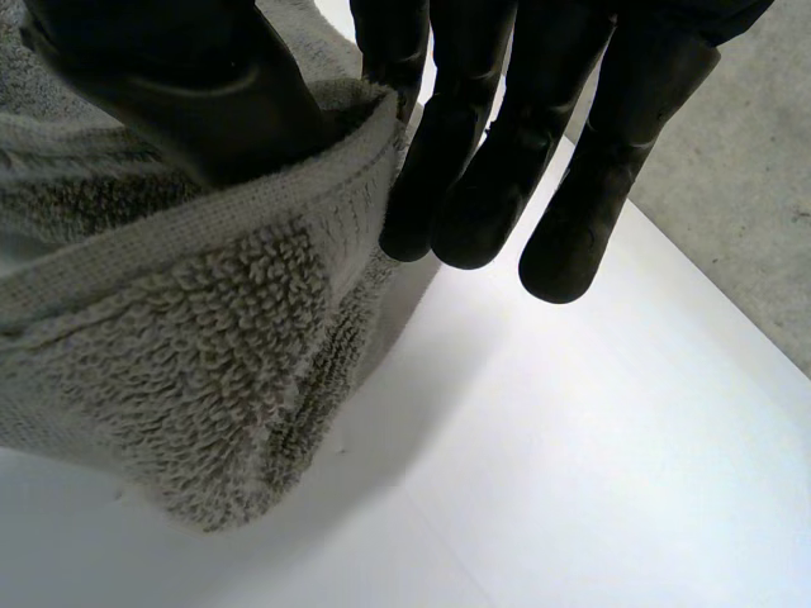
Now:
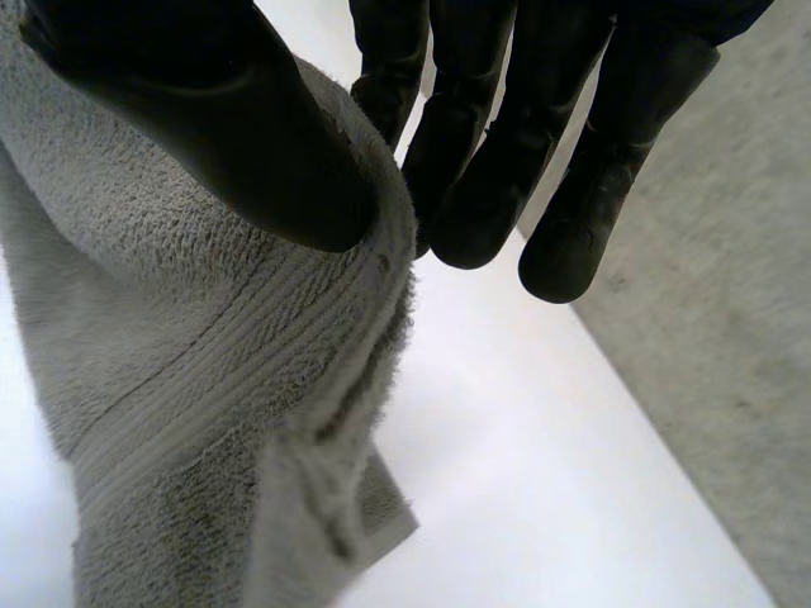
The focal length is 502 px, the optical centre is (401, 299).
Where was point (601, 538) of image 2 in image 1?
[699, 382]
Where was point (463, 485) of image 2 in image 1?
[548, 341]
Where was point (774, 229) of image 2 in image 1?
out of view
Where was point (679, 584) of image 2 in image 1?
[778, 418]
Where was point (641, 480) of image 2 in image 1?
[709, 320]
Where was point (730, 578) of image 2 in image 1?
out of view
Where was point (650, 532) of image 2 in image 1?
[736, 370]
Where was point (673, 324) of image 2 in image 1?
[709, 143]
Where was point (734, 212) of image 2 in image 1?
out of view
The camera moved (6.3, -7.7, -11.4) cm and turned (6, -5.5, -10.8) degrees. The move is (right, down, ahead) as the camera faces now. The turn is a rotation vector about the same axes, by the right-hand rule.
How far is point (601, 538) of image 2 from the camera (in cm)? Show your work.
Same point in image 1: (699, 382)
Lens distortion: small
With the camera's turn undone = (699, 382) rotated by (-6, 5.5, 10.8) degrees = (750, 509)
Parallax in x = 750 - 601 = 149 px
Pixels from centre = 750 - 401 = 349 px
Depth = (focal length * move right - pixels from centre * move ahead) / parallax = (502 * 6.3 - 349 * (-11.4)) / 149 = (3162.6 - (-3978.6)) / 149 = 7141.2 / 149 = 47.9 cm
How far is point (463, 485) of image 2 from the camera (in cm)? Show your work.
Same point in image 1: (548, 341)
Lens distortion: small
With the camera's turn undone = (548, 341) rotated by (-6, 5.5, 10.8) degrees = (589, 430)
Parallax in x = 589 - 463 = 126 px
Pixels from centre = 589 - 401 = 188 px
Depth = (focal length * move right - pixels from centre * move ahead) / parallax = (502 * 6.3 - 188 * (-11.4)) / 126 = (3162.6 - (-2143.2)) / 126 = 5305.8 / 126 = 42.1 cm
